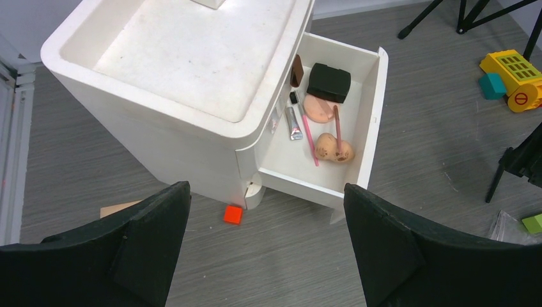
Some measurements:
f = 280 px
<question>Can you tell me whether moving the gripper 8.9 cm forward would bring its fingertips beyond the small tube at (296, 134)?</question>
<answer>No.</answer>
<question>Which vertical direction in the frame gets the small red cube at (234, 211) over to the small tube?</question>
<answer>Up.</answer>
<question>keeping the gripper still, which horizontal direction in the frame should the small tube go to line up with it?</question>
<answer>Left.</answer>
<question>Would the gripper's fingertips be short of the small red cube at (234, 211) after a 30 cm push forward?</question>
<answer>No.</answer>
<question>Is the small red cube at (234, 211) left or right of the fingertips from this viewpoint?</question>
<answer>Left.</answer>
